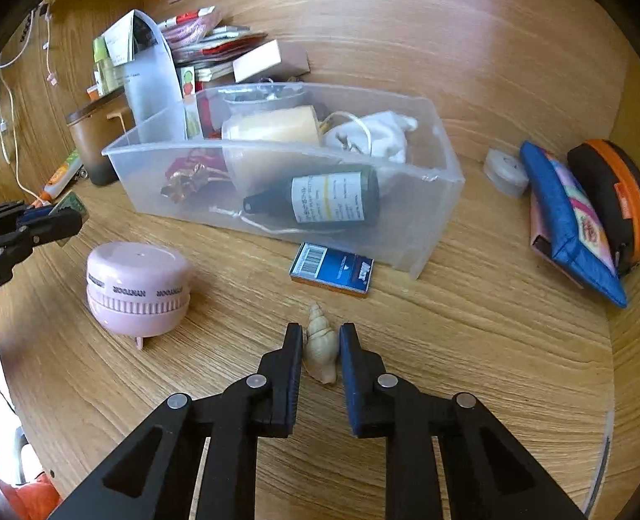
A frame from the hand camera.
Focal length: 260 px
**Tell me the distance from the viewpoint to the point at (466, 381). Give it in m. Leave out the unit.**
0.115

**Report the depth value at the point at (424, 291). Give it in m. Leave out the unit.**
0.155

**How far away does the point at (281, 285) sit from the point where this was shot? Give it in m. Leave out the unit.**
0.155

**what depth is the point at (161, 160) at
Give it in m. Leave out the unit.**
0.139

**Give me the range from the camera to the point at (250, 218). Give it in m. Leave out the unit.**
0.168

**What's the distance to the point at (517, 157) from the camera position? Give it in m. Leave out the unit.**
0.244

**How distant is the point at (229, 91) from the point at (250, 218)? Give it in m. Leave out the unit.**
0.194

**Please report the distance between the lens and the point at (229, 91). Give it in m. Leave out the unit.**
0.241

